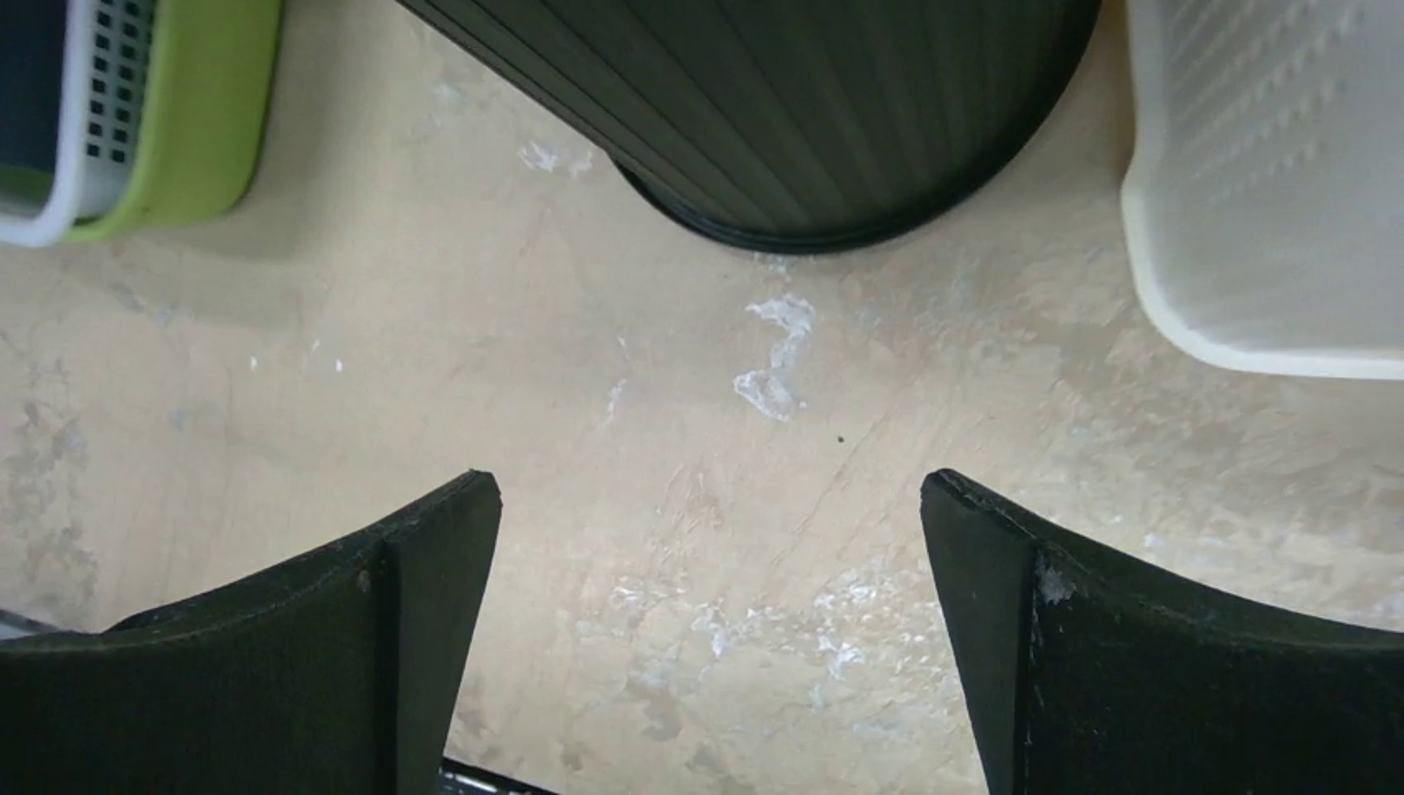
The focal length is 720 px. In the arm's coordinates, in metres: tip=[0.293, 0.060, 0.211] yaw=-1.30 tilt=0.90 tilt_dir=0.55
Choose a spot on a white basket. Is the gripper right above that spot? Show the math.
White basket: at (1265, 181)
Spot straight below the gripper: (855, 423)
Offset right in the image: about 0.126 m
Offset up in the image: about 0.073 m
Image right, in the arm's axes = (cos(yaw), sin(yaw)) = (cos(-1.30), sin(-1.30)) = (0.267, -0.964)
Image up, in the arm's axes = (-sin(yaw), cos(yaw)) = (0.964, 0.267)
Move = offset right * image right + offset up * image up = 0.126 * (0.267, -0.964) + 0.073 * (0.964, 0.267) = (0.104, -0.102) m
Target = tip + move = (0.293, 0.060) + (0.104, -0.102) = (0.397, -0.042) m
Length of the move = sqrt(0.104^2 + (-0.102)^2) = 0.146 m
Lined up (within 0.02 m)? 0.146 >= 0.02, so no
